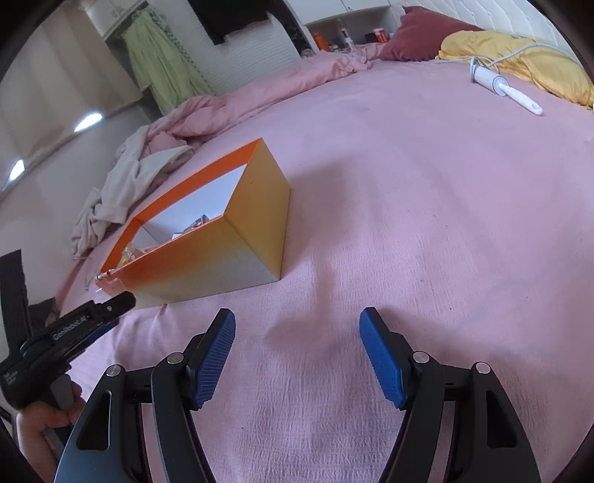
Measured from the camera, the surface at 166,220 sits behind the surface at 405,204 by 13 cm.
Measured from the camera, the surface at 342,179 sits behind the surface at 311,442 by 13 cm.
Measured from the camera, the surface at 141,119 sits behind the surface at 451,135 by 101 cm.
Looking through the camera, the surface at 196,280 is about 17 cm away.
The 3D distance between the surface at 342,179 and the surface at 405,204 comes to 8 cm.
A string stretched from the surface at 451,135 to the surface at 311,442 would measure 28 cm.
